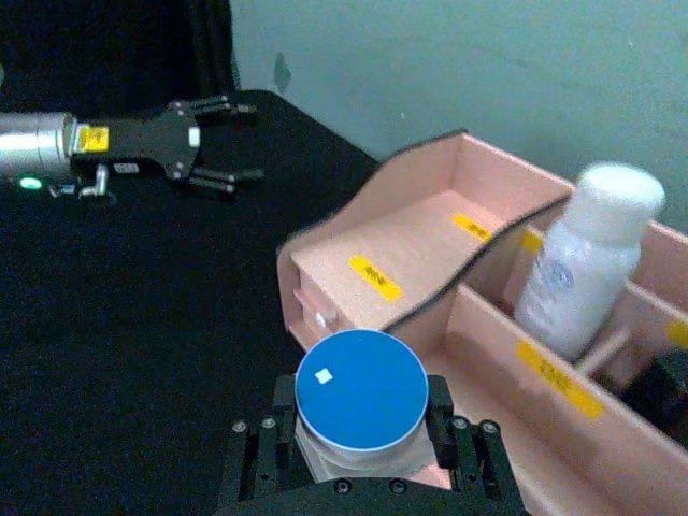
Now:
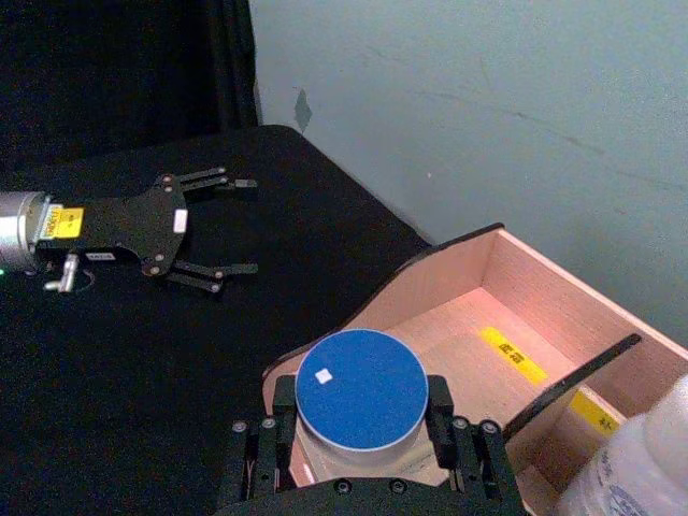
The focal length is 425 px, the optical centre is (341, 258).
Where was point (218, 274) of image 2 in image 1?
[231, 178]
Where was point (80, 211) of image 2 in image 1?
[105, 129]
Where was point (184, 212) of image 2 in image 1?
[196, 129]
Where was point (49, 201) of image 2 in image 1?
[77, 122]
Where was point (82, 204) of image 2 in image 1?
[106, 124]
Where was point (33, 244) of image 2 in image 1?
[68, 156]
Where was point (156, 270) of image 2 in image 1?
[178, 174]
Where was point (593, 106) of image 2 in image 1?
[535, 30]
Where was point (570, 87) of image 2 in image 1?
[516, 16]
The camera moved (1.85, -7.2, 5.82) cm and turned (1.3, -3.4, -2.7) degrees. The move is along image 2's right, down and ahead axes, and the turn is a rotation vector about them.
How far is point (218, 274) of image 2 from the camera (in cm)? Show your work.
Match in image 1: (231, 178)
Lens distortion: small
With the camera's turn undone = (231, 178) rotated by (-1.3, 3.4, 2.7) degrees = (261, 185)
Parallax in y = 185 − 274 = -89 px
Pixels from centre = 185 − 258 = -73 px
Depth = (focal length × move down − pixels from centre × move ahead) ÷ parallax = (425 × (-7.2) − (-73) × 5.82) ÷ (-89) = (-3060 − (-424.86)) ÷ (-89) = -2635.14 ÷ (-89) = 29.6 cm
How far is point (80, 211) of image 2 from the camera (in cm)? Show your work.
Match in image 1: (105, 129)
Lens distortion: small
With the camera's turn undone = (105, 129) rotated by (-1.3, 3.4, 2.7) degrees = (144, 133)
Parallax in y = 133 − 211 = -78 px
Pixels from centre = 133 − 258 = -125 px
Depth = (focal length × move down − pixels from centre × move ahead) ÷ parallax = (425 × (-7.2) − (-125) × 5.82) ÷ (-78) = (-3060 − (-727.5)) ÷ (-78) = -2332.5 ÷ (-78) = 29.9 cm
